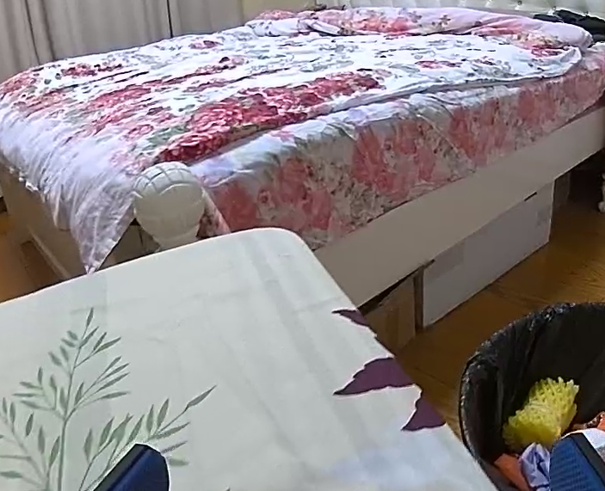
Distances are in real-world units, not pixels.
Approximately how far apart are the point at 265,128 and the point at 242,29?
1832mm

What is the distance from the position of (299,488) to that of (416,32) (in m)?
1.804

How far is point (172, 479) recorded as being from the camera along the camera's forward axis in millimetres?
240

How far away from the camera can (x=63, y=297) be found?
414 millimetres

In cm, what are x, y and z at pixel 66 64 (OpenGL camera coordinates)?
(-95.8, 74.6, -190.4)

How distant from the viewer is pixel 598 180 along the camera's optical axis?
1.835 m

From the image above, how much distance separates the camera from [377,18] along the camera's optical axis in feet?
6.037

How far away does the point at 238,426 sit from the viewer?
0.269 metres

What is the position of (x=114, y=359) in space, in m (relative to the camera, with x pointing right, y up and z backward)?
(-0.128, -0.073, -0.334)

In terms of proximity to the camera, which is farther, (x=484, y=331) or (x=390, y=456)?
(x=484, y=331)

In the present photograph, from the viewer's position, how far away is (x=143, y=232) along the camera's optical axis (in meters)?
0.688

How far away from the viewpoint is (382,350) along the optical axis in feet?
1.040

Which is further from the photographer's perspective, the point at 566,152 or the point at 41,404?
the point at 566,152

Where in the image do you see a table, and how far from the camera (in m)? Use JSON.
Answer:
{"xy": [176, 379], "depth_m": 0.309}

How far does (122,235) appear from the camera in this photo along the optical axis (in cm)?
68.9

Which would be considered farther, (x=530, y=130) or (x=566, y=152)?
(x=566, y=152)

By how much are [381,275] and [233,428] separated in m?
0.793

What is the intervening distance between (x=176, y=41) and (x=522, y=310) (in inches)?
71.95
